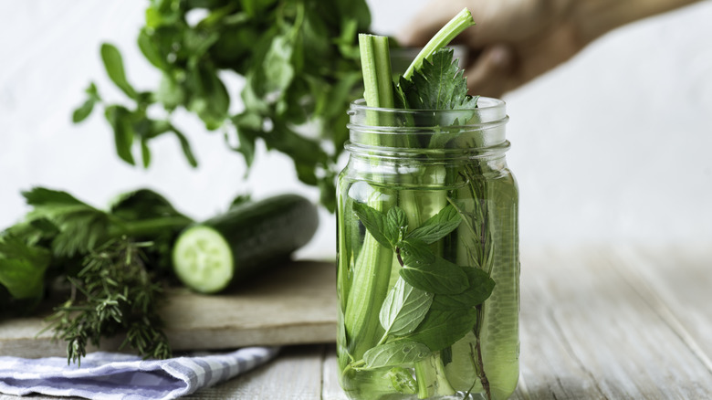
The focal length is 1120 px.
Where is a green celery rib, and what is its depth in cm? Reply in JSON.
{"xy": [380, 201], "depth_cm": 49.1}
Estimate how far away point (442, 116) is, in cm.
48.3
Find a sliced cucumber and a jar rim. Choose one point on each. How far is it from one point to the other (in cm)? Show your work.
Sliced cucumber: at (244, 242), depth ≈ 67.0 cm
Jar rim: at (479, 109), depth ≈ 48.7 cm
Difference across the image ≈ 13.7 cm
Depth difference = 67.0 - 48.7 = 18.3 cm
Distance = √(difference across the image² + depth difference²) = √(13.7² + 18.3²) = 22.9 cm
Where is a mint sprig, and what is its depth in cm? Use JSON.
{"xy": [422, 289], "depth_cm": 48.3}
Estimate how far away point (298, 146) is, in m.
0.68
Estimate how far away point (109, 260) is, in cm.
62.2
